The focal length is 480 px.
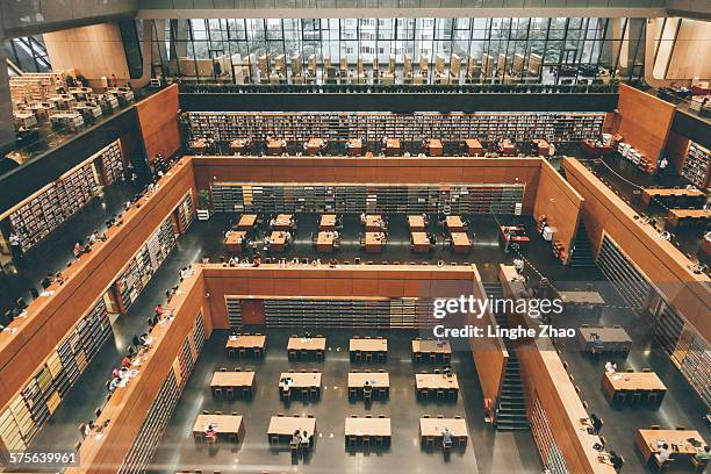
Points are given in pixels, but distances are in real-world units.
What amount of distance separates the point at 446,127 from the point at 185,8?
44.0 feet

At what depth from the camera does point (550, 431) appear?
1212 centimetres

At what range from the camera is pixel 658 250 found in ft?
46.0

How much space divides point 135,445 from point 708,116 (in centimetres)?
2140

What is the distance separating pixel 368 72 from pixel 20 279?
1707 cm

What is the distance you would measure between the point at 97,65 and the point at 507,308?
21.2 metres

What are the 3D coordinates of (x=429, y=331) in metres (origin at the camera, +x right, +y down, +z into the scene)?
(2.63, 3.38, 17.12)

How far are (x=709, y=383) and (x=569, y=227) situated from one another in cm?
655

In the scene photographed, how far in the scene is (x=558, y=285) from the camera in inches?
637

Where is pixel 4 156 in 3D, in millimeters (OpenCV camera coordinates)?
(-9719, -2233, 13281)

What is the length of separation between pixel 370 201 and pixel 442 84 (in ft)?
22.6

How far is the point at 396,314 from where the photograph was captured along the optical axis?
17.1 metres

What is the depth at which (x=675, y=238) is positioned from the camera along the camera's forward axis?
15062 millimetres

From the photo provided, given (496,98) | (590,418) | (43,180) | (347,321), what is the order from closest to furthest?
1. (590,418)
2. (43,180)
3. (347,321)
4. (496,98)

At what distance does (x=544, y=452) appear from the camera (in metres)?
12.4

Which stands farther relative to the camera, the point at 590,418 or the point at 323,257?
the point at 323,257

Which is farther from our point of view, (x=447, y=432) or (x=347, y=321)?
(x=347, y=321)

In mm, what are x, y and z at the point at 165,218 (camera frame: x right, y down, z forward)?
(-7027, -666, 17766)

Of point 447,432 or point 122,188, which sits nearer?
point 447,432

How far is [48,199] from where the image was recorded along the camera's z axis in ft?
50.1

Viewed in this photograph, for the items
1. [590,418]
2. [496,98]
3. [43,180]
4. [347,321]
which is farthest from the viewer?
[496,98]

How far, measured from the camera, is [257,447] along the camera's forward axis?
12.9 metres

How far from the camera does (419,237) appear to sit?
18109 millimetres
